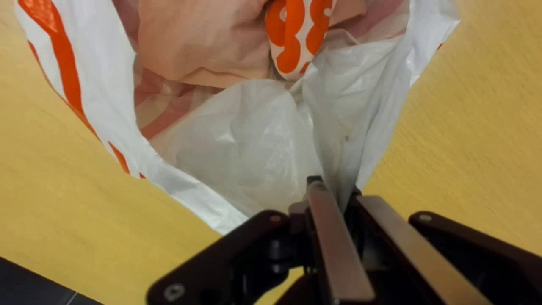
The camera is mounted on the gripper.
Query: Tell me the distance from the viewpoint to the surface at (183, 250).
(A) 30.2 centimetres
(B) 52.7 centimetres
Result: (B) 52.7 centimetres
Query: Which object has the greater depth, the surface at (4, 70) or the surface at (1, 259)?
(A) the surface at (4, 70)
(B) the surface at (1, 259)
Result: (B) the surface at (1, 259)
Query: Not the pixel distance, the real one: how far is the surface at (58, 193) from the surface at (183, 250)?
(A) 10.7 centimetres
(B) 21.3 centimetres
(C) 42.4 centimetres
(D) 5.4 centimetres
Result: (B) 21.3 centimetres
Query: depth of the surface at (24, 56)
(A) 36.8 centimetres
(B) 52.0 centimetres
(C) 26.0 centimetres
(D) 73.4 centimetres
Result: (A) 36.8 centimetres
